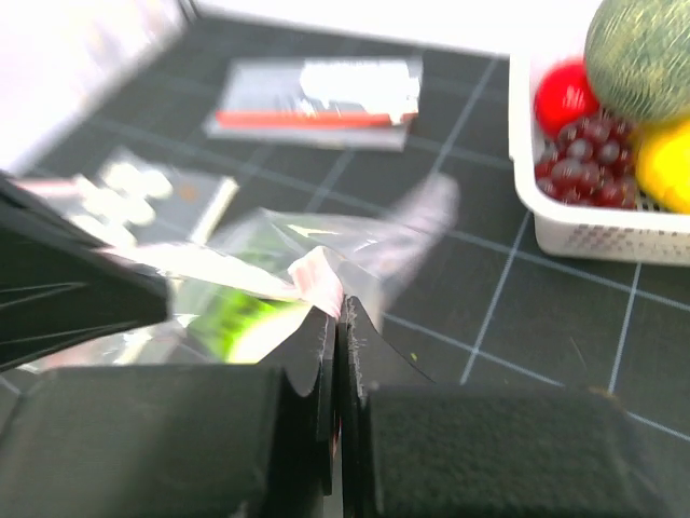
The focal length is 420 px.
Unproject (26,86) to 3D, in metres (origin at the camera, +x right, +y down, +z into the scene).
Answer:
(-0.456, -0.244, 0.595)

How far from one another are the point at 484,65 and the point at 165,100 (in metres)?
0.452

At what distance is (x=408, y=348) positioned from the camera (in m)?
0.366

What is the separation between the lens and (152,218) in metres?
0.492

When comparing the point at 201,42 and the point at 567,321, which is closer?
the point at 567,321

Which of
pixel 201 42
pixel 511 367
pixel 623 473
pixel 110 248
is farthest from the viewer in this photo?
pixel 201 42

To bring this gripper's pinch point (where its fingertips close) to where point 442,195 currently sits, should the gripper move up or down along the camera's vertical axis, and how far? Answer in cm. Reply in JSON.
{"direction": "up", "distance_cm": 8.4}

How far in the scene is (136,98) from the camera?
62.8cm

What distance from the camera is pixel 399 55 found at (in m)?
0.590

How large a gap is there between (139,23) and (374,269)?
553 mm

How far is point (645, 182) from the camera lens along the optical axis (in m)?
0.376

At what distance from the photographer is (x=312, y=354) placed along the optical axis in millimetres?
94

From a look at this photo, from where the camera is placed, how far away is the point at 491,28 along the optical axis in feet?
1.839

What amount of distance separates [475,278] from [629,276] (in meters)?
0.132

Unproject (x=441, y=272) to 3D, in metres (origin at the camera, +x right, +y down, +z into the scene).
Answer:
(0.090, 0.013, 0.399)

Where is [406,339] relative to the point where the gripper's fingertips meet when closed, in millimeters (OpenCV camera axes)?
(56, 53, 221)

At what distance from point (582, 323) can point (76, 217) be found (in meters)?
0.560

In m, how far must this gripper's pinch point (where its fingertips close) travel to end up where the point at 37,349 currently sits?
0.110

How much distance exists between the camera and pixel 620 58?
0.311m

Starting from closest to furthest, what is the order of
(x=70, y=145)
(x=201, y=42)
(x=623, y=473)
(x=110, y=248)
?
(x=623, y=473) → (x=110, y=248) → (x=70, y=145) → (x=201, y=42)

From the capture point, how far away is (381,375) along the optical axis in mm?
80

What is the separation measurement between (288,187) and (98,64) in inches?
15.43

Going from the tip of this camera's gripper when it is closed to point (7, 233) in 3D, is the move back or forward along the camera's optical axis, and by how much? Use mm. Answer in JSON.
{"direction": "back", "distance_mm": 18}

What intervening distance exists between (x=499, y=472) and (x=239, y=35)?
77.5 cm

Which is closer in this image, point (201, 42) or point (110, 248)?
point (110, 248)

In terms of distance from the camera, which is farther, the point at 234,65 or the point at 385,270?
the point at 234,65

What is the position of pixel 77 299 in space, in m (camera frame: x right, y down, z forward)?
(-0.099, 0.015, 0.154)
